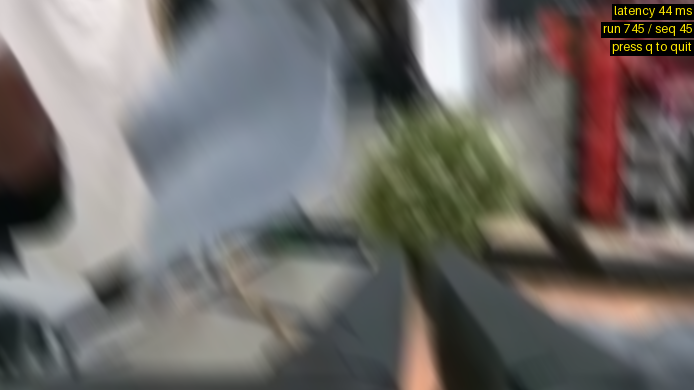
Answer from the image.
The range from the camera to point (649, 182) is 211 centimetres.
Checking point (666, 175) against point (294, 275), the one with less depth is point (666, 175).
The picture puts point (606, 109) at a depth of 230 centimetres.
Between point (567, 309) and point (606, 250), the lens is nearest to point (567, 309).
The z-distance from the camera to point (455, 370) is 8 centimetres.
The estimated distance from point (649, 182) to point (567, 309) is 183 centimetres.
